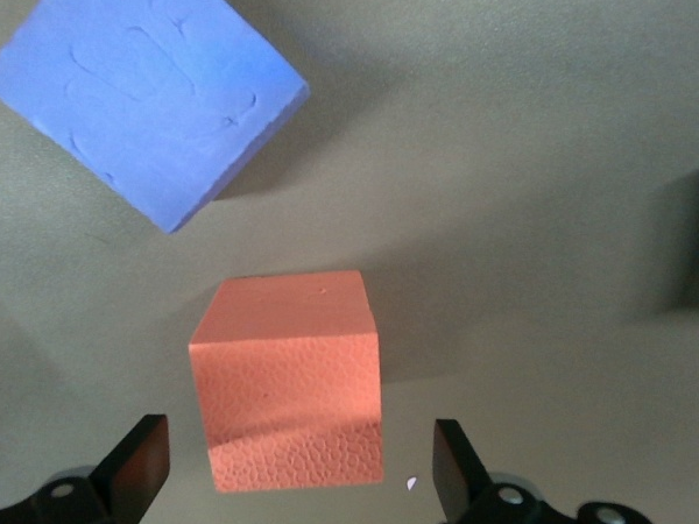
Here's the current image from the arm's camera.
- If something were placed exactly halfway between the orange block near (283,347) and the purple block near (152,82), would it appear to the left of the orange block near (283,347)?
- Yes
- When swapping the orange block near (283,347) and the purple block near (152,82), which object travels toward the left of the frame: the orange block near (283,347) or the purple block near (152,82)?
- The orange block
- If the picture were flipped upside down, would the purple block near (152,82) be above the orange block near (283,347)?
- No
